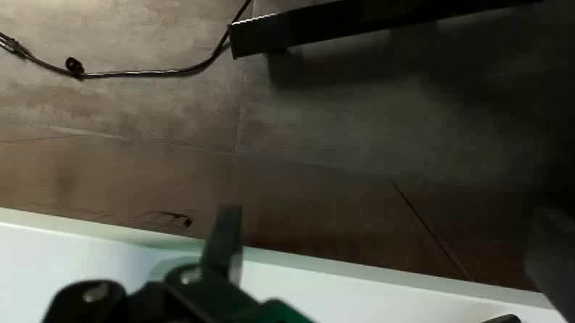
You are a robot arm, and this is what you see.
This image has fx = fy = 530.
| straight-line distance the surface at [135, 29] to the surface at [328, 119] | 48.7 centimetres |
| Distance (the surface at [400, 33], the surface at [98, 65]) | 69.0 centimetres |
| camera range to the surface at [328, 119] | 119.1 centimetres |
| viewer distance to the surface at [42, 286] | 37.8 centimetres |
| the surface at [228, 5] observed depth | 118.8 centimetres |
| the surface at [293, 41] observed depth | 108.3 centimetres |
